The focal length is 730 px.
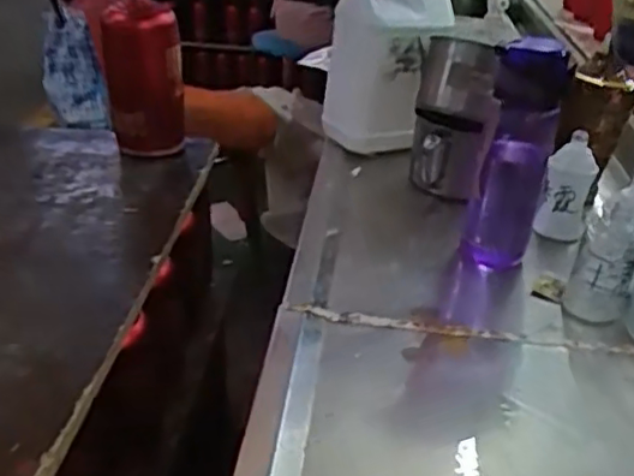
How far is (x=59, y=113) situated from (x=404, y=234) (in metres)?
0.957

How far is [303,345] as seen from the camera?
1.954 feet

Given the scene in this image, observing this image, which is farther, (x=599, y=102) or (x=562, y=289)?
(x=599, y=102)

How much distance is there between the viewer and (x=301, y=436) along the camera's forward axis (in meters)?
0.508

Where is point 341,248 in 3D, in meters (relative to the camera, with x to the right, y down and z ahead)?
(0.026, 0.011, 0.749)

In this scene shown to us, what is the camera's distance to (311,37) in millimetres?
1925

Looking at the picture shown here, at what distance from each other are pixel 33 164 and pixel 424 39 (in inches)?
18.79

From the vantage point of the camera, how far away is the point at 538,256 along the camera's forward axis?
79.2cm

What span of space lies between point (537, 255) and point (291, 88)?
4.467 ft

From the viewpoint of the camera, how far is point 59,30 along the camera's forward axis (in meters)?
1.460

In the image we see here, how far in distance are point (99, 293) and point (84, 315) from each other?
0.111ft

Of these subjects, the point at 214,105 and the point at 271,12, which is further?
the point at 271,12

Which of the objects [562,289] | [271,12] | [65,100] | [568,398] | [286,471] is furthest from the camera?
[271,12]

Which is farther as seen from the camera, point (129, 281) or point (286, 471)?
point (129, 281)

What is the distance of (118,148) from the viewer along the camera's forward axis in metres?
0.854

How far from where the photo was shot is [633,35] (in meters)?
0.516

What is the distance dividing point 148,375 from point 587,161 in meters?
0.506

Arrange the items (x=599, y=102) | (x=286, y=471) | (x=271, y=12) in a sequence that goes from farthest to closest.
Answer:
(x=271, y=12)
(x=599, y=102)
(x=286, y=471)

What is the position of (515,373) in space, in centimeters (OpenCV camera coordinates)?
(17.4, 11.8, 62.7)

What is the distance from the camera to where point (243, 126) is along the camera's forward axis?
1.605m

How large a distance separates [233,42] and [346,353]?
1.903m

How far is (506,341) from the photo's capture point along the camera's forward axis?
0.646m

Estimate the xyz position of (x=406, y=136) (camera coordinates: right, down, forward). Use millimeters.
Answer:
(117, -132, 957)
